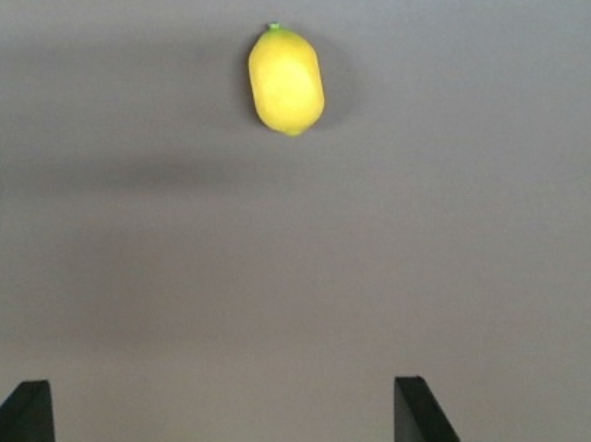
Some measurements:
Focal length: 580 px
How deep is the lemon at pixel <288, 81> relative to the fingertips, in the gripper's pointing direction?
30 cm
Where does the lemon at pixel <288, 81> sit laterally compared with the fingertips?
right 3 cm
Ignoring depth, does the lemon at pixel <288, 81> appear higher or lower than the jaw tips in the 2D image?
higher
